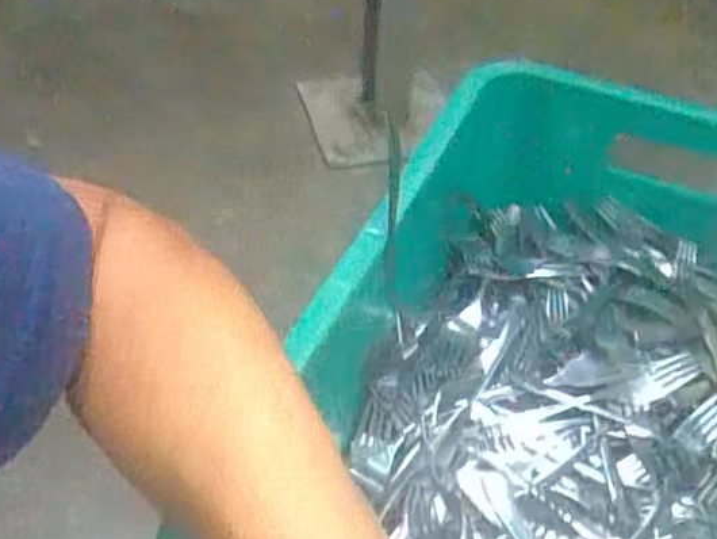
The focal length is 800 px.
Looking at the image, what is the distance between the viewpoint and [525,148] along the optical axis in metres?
0.71

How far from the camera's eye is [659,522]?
0.51m

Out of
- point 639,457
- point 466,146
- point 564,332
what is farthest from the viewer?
point 466,146

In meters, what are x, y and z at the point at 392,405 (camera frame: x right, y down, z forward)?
(0.024, 0.094, 0.555)

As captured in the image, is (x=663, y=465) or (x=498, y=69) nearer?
(x=663, y=465)

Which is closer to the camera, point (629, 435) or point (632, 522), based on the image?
point (632, 522)

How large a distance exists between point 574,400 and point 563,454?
43 millimetres

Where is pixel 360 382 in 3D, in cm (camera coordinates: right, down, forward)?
(0.2, 7.9, 56.6)

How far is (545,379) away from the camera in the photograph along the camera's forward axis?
0.60 metres

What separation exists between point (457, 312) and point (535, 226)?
14.8 centimetres

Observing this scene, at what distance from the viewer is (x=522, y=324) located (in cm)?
63.7

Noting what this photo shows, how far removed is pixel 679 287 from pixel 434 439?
11.39 inches

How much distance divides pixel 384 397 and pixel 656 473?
0.673 ft

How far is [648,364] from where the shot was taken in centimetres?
60.3

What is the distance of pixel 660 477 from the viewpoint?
0.56m

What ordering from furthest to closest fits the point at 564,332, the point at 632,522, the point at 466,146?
the point at 466,146 → the point at 564,332 → the point at 632,522

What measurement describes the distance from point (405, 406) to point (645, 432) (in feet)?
0.59

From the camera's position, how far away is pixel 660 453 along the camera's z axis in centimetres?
57.1

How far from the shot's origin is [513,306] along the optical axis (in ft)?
2.15

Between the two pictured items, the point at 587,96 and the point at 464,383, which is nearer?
the point at 464,383

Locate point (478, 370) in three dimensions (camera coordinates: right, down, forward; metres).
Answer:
(0.090, 0.075, 0.593)

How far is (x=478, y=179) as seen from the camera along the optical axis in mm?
734

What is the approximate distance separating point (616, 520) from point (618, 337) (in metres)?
0.16
